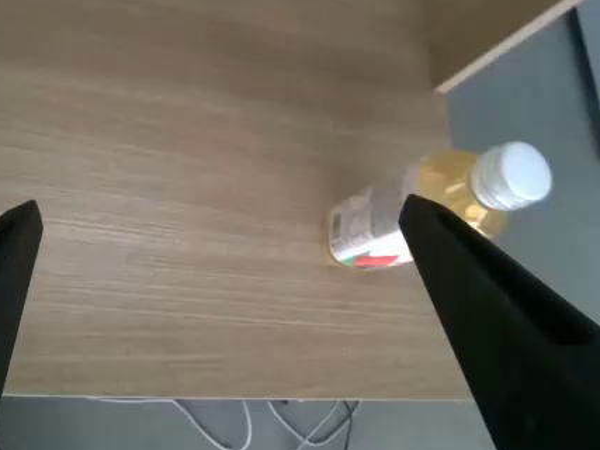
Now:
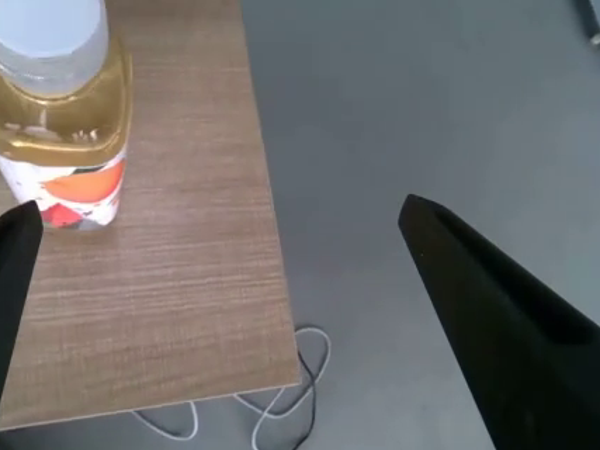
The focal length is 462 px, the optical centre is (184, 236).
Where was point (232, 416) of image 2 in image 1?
[278, 440]
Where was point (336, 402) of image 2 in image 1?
[367, 439]
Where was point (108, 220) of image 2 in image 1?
[373, 265]
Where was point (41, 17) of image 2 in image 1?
[521, 176]
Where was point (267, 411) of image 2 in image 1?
[308, 438]
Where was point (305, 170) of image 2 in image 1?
hidden
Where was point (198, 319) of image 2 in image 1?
[416, 344]
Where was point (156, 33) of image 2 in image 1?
[392, 134]
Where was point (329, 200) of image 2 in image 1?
hidden
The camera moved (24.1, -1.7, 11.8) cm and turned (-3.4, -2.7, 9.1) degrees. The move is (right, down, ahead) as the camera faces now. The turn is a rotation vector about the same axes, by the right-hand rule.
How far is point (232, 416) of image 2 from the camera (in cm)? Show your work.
Same point in image 1: (278, 440)
Lens distortion: small
Without the rotation = (278, 440) rotated by (3.4, 2.7, -9.1) degrees = (327, 392)
Disparity in x = 327 - 232 = 95 px
Pixels from centre = 327 - 184 = 143 px
Depth = (focal length * move right - pixels from centre * move ahead) / disparity = (462 * 24.1 - 143 * 11.8) / 95 = (11134.2 - 1687.4) / 95 = 9446.8 / 95 = 99.4 cm
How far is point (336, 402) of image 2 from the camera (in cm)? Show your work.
Same point in image 1: (367, 439)
Lens distortion: small
Without the rotation = (367, 439) rotated by (3.4, 2.7, -9.1) degrees = (416, 378)
Disparity in x = 416 - 336 = 80 px
Pixels from centre = 416 - 184 = 232 px
Depth = (focal length * move right - pixels from centre * move ahead) / disparity = (462 * 24.1 - 232 * 11.8) / 80 = (11134.2 - 2737.6) / 80 = 8396.6 / 80 = 105.0 cm
